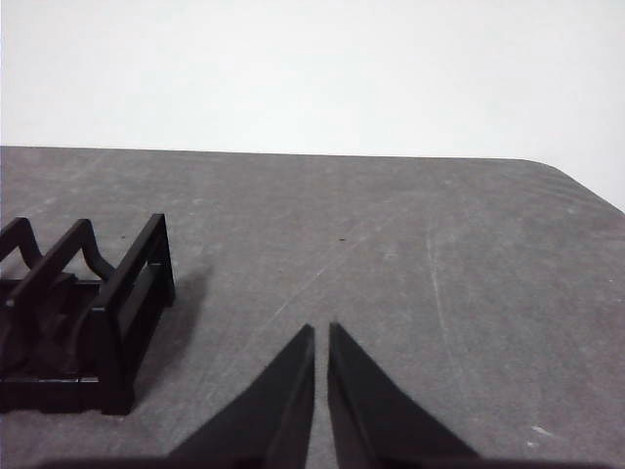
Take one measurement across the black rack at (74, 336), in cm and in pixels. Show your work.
Physical span ≈ 13.2 cm
Edges: (87, 220), (87, 408)
Apparent span = 408 - 220 = 188 px
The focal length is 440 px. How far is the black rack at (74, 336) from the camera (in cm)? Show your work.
Depth = focal length × physical span / apparent span = 440 × 13.2 / 188 = 30.9 cm
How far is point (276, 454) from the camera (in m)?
0.072
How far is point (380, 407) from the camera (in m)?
0.078
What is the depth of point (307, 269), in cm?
41.5
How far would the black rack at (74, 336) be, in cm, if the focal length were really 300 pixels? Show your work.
Depth = focal length × physical span / apparent span = 300 × 13.2 / 188 = 21.1 cm
